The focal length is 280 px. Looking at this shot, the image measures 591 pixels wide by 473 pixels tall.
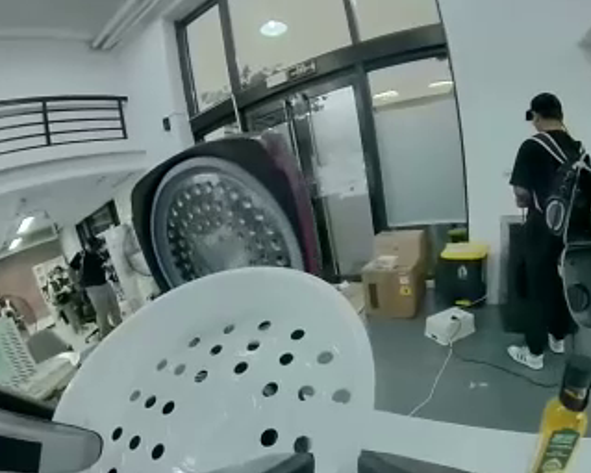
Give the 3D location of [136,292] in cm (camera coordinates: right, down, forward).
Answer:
(-274.8, 82.9, 452.9)

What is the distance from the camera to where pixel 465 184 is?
2436 millimetres

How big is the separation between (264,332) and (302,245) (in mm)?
93

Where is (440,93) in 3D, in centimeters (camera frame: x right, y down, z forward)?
(136.6, -149.6, 256.9)

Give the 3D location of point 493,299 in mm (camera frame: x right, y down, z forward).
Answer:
(1846, 506, 2180)

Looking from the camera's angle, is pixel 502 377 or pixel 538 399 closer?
pixel 538 399

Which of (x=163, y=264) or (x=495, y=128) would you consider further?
(x=495, y=128)

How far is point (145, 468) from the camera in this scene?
0.136m

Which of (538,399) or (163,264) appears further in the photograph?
(538,399)

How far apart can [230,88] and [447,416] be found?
4.327 m

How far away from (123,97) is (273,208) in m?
5.587

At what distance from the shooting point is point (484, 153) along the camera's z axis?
227.8 cm

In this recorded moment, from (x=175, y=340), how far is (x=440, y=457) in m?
0.408

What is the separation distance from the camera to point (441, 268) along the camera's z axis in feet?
7.789

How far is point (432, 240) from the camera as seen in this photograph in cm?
289.4

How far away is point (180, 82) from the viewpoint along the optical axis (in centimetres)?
413.9

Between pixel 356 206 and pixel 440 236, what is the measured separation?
1002 millimetres

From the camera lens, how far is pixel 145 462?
0.458 ft

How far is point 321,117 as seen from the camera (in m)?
3.274

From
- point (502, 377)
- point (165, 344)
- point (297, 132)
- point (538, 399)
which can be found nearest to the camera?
point (165, 344)

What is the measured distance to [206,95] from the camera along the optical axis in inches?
161.40

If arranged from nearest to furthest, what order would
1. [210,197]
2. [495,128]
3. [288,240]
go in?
[288,240]
[210,197]
[495,128]

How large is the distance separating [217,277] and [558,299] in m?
1.796
